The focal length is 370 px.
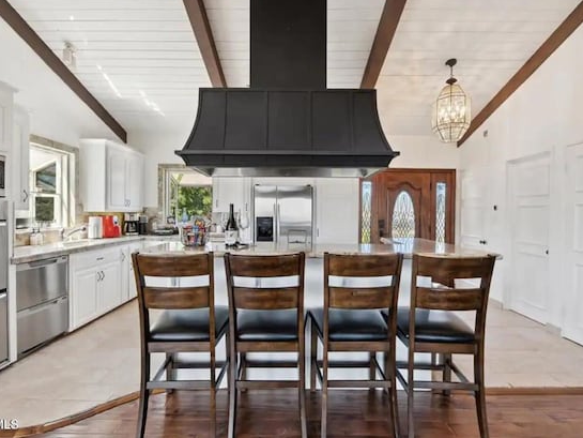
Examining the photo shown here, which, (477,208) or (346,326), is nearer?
(346,326)

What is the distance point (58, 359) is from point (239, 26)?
362 cm

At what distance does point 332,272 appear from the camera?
1.94 metres

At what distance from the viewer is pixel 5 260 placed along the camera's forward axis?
2917 mm

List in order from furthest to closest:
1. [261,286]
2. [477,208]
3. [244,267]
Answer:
[477,208]
[261,286]
[244,267]

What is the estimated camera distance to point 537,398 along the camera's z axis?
2.58 m

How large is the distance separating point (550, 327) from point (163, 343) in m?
4.15

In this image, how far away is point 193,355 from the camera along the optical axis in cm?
264

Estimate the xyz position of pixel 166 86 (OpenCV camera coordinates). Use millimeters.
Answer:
(-1653, -1751, 4796)

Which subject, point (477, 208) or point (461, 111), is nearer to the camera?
point (461, 111)

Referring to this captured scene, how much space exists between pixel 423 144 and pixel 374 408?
478 cm

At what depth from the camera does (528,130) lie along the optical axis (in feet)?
14.7

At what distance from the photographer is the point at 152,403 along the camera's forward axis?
2.45m

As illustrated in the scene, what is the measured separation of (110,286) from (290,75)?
3.39 meters

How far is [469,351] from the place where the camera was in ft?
6.64

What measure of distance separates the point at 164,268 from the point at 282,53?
1.91 m

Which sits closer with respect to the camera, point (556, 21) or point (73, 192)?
point (556, 21)

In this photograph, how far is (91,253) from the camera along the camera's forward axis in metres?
4.08

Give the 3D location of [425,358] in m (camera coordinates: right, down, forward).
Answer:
(0.96, 1.00, 2.68)

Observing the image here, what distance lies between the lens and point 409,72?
463 cm

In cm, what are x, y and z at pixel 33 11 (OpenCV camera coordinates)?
(-247, -199, 346)

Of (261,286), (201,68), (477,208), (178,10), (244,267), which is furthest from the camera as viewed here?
(477,208)

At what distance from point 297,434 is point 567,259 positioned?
3440mm
